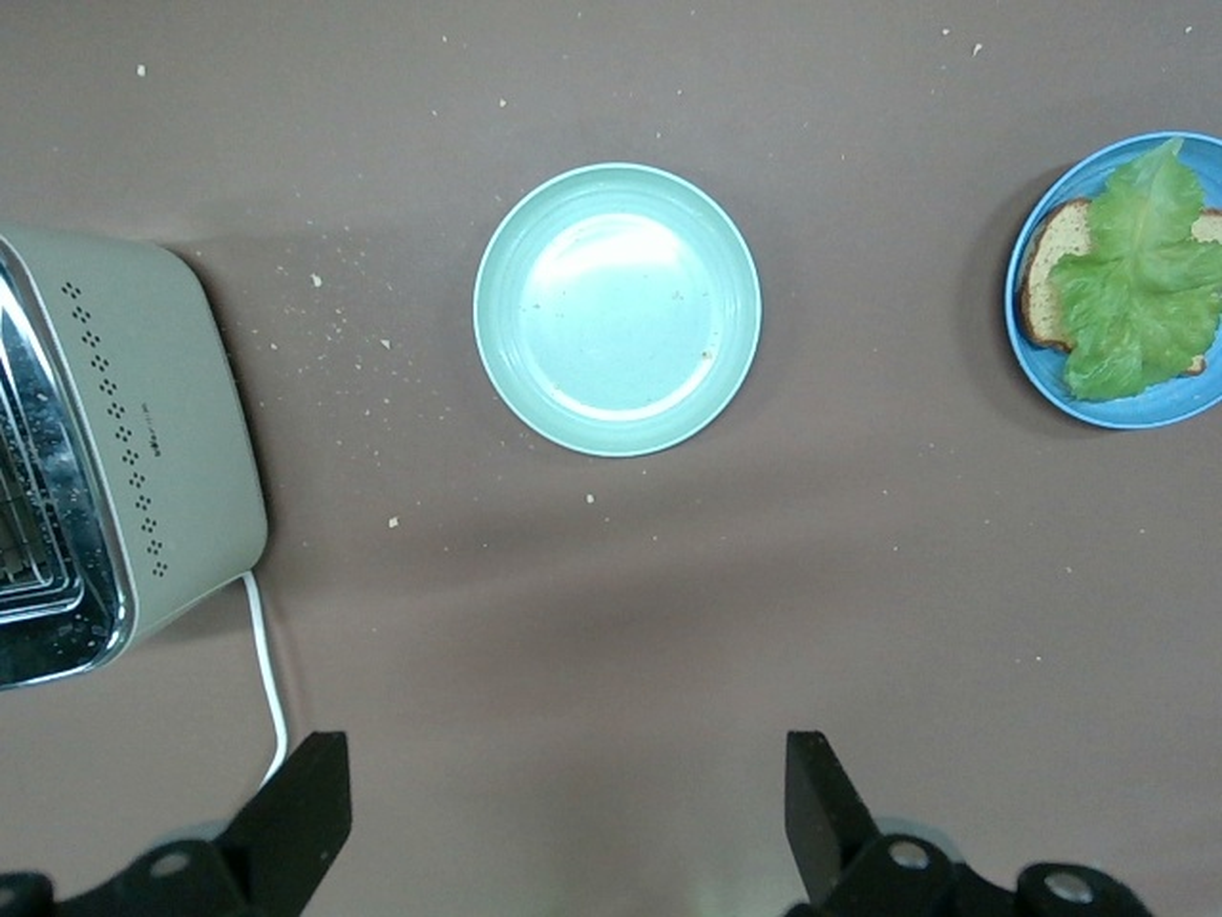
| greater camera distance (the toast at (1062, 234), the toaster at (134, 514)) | the toast |
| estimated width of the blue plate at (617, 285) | 19.9 centimeters |
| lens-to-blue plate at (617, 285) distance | 52.4 centimeters |
